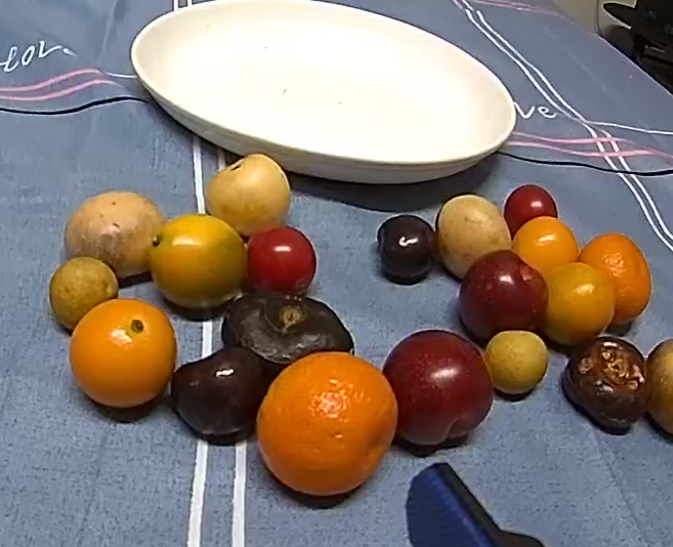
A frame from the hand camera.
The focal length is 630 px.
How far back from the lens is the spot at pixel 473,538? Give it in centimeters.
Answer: Depth: 9cm.
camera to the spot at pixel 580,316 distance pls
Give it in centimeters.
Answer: The depth is 27cm.
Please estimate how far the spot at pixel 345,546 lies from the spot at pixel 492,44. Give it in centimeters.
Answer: Approximately 53cm.
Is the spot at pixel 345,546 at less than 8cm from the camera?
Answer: no
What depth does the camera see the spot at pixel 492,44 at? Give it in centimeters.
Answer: I'd estimate 58cm.
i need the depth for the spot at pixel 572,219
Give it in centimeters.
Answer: Looks like 37cm.
